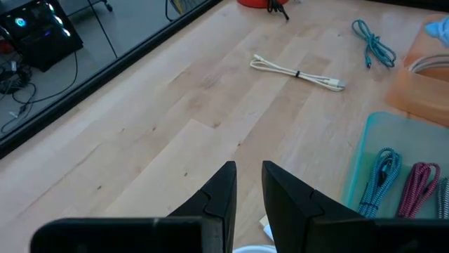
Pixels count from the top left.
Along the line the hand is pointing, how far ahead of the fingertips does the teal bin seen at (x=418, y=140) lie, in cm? Estimated 19.3cm.
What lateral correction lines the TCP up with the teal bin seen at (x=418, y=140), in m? It's 0.257m right.
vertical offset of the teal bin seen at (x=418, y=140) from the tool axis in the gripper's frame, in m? Move the gripper 0.066m down.
